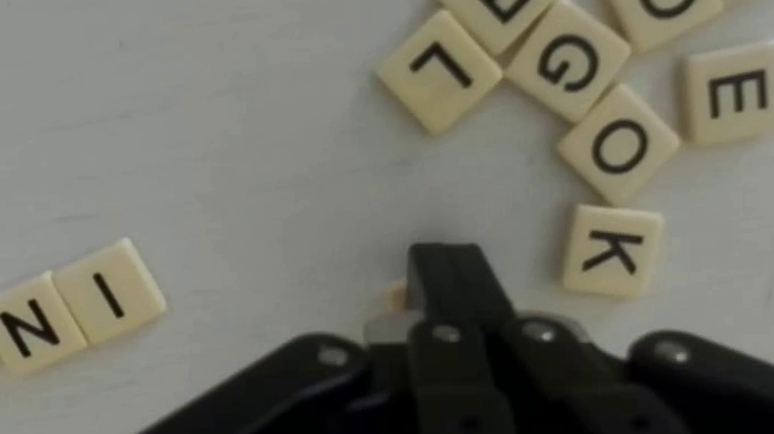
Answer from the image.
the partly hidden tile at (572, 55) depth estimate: 6 in
